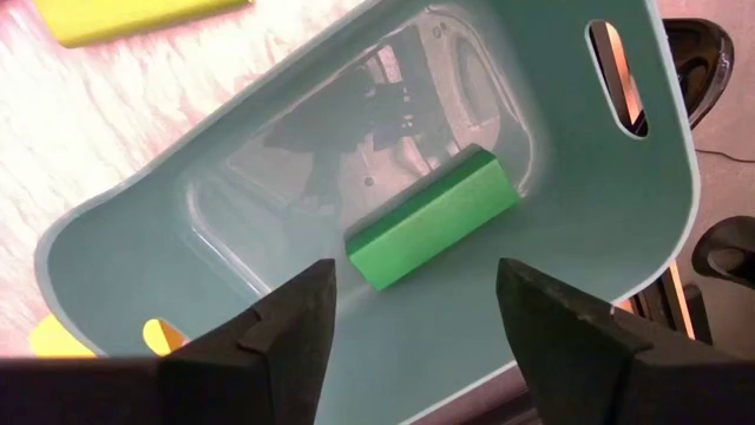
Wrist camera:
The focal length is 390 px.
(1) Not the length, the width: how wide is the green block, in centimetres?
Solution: approximately 3.2 centimetres
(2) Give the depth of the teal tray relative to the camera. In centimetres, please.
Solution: approximately 15.4 centimetres
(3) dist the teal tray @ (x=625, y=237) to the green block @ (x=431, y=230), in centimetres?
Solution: approximately 8.6 centimetres
